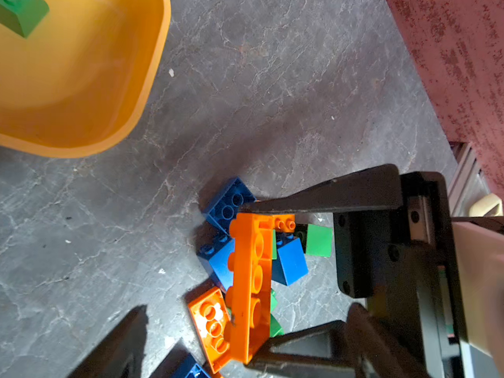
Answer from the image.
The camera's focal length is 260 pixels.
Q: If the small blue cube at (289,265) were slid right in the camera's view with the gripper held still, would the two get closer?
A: No
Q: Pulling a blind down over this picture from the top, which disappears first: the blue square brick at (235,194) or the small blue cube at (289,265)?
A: The blue square brick
